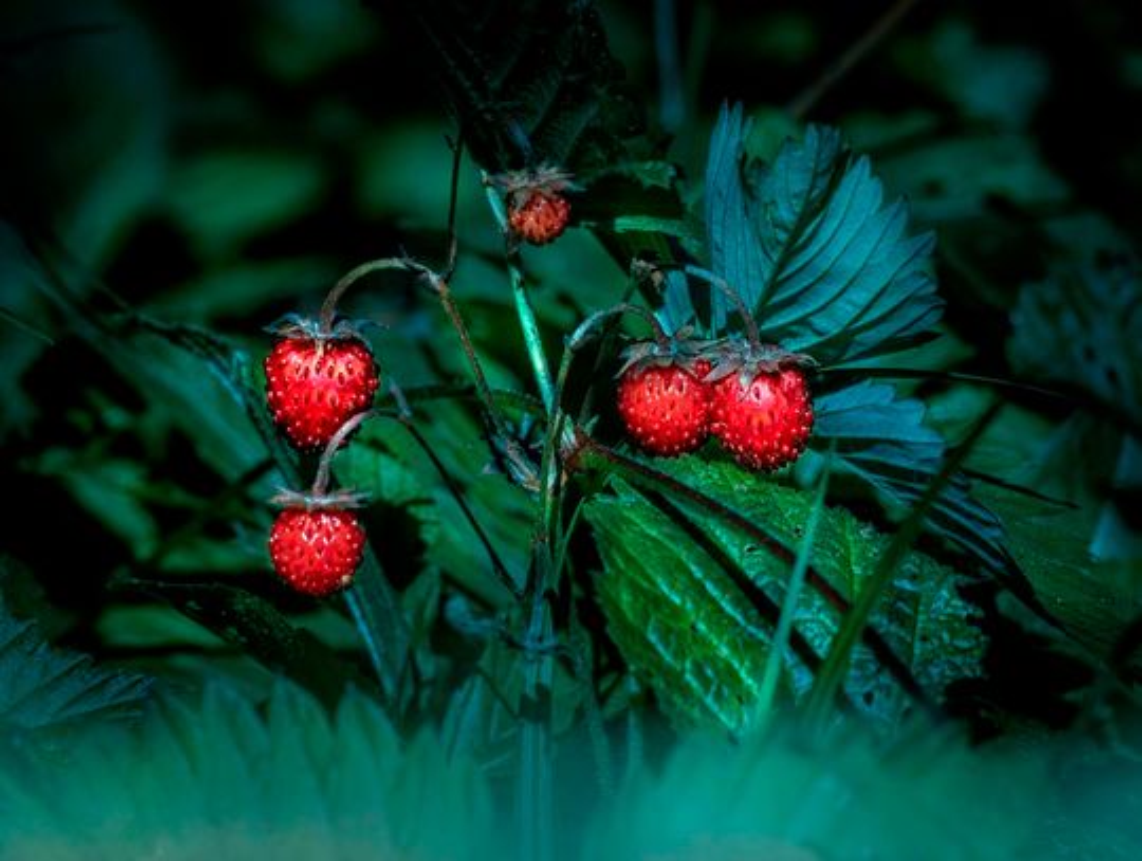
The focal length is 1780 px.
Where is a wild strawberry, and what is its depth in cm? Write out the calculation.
Location: (318, 381)
Opposite edges: (295, 447), (343, 324)
Size in the image = √((343 - 295)² + (447 - 324)²) = 132 px
True size ≈ 1.6 cm
Distance from the camera = focal length × true size / size in the image = 1780 × 1.6 / 132 = 21.6 cm
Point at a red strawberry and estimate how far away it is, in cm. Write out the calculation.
Location: (762, 407)
Opposite edges: (762, 347), (764, 468)
Size in the image = √((764 - 762)² + (468 - 347)²) = 121 px
True size ≈ 1.4 cm
Distance from the camera = focal length × true size / size in the image = 1780 × 1.4 / 121 = 20.6 cm
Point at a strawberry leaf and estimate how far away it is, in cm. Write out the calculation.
Location: (743, 589)
Opposite edges: (603, 563), (984, 644)
Size in the image = √((984 - 603)² + (644 - 563)²) = 390 px
True size ≈ 4.5 cm
Distance from the camera = focal length × true size / size in the image = 1780 × 4.5 / 390 = 20.5 cm
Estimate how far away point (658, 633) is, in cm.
20.7
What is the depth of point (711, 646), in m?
0.203
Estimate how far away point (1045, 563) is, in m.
0.222
